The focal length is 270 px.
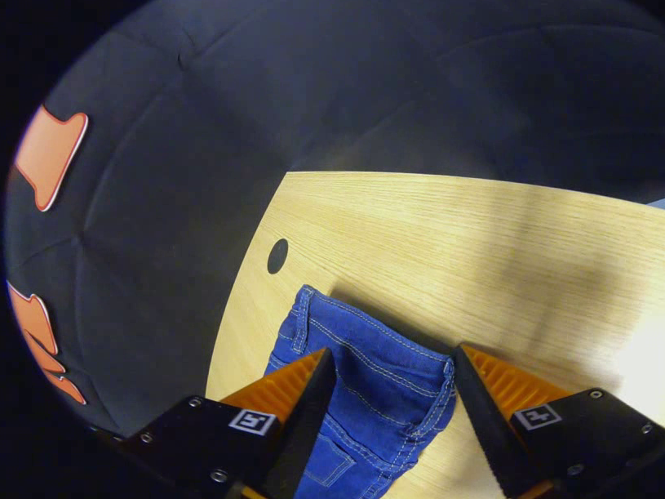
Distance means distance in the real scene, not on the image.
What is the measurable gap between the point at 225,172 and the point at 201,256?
16.4 cm

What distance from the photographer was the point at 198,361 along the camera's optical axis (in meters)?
0.409

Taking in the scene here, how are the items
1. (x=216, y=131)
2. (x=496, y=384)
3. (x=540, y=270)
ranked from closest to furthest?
(x=496, y=384), (x=540, y=270), (x=216, y=131)

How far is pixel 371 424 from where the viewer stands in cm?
12.9

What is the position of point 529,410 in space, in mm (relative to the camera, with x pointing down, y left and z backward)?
(63, -61, -52)

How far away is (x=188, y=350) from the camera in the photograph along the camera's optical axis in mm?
390

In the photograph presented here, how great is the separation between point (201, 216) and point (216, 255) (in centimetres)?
7.7

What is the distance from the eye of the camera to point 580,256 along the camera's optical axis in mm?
98

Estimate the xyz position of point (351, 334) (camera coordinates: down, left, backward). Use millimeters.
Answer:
(65, -11, -167)

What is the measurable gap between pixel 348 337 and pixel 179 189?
0.381m

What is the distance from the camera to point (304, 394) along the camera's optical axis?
3.79 inches

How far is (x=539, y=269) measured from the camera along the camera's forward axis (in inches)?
4.57

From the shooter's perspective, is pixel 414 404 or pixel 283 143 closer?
pixel 414 404

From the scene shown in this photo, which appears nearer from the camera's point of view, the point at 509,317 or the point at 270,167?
the point at 509,317

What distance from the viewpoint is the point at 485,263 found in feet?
0.477

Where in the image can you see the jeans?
[377, 368]

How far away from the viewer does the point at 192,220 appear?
0.387m

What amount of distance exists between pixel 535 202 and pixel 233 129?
450 millimetres
